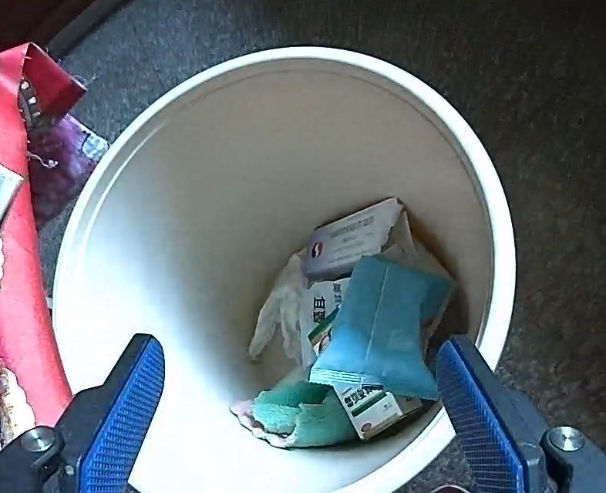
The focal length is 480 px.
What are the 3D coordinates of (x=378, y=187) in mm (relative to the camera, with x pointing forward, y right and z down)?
(383, 61, -47)

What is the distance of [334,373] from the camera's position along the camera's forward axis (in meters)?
0.323

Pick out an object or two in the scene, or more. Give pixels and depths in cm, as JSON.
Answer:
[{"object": "green-and-white box", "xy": [375, 407], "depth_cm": 35.2}, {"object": "green cloth", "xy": [297, 415], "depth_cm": 36.5}, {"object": "bin", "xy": [166, 230], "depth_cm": 35.7}, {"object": "teal packet", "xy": [386, 330], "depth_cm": 33.0}, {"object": "white medicine box", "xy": [355, 241], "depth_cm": 41.1}]

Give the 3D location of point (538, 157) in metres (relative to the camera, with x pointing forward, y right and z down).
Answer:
(0.640, 0.351, -0.129)

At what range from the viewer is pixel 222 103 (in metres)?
0.303

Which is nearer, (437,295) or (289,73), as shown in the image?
(289,73)

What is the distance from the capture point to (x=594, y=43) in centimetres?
65.3

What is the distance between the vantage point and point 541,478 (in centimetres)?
6.8

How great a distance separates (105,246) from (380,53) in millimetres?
666

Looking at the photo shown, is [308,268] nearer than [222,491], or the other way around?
[222,491]

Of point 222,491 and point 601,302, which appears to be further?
point 601,302

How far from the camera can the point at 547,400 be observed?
21.12 inches

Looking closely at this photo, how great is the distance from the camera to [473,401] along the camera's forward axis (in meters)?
0.096

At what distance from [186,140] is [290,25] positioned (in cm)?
69.9

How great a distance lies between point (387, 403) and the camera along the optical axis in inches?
13.68

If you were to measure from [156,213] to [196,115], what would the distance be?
8.2 cm

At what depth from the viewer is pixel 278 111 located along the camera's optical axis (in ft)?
1.025

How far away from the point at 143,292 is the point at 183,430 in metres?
0.108
